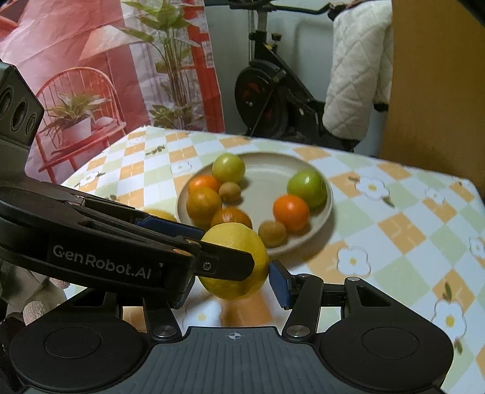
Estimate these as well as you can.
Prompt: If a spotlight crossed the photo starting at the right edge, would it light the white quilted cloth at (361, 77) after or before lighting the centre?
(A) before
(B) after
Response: (A)

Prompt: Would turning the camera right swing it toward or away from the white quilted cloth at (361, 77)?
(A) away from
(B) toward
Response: (B)

